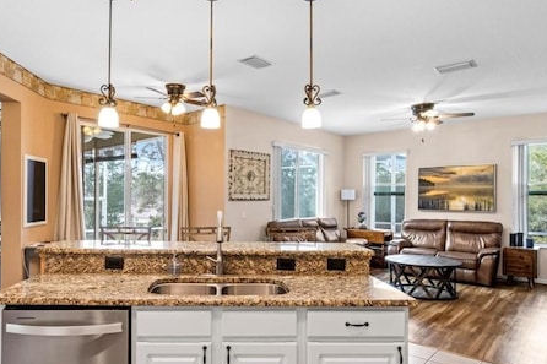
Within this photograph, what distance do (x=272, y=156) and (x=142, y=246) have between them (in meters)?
4.43

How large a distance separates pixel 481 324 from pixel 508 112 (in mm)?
3852

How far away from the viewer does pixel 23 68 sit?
4038 millimetres

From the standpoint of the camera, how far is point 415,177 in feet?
26.0

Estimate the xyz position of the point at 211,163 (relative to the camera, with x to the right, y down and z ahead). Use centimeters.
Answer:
(-99, -29, 588)

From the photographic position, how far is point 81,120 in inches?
194

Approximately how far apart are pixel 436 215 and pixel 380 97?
3134 millimetres

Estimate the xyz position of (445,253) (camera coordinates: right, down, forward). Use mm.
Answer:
(2921, 1241, 6859)

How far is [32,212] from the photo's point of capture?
13.6 ft

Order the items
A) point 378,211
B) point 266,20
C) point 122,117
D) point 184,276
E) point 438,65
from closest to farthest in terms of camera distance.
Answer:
point 184,276, point 266,20, point 438,65, point 122,117, point 378,211

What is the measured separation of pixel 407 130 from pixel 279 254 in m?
6.31

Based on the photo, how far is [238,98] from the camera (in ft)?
18.0

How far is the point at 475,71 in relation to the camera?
4.62 metres

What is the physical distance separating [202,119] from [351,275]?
142cm

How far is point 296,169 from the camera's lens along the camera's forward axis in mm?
7497

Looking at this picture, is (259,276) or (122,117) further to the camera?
(122,117)

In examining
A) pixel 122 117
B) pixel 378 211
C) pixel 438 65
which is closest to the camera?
pixel 438 65

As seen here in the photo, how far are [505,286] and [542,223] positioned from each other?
1.32m

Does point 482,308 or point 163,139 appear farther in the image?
point 163,139

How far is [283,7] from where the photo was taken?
297cm

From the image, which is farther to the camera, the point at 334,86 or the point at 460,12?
the point at 334,86

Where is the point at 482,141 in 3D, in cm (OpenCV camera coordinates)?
(366, -70, 726)

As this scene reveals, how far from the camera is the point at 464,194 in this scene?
7.37 metres
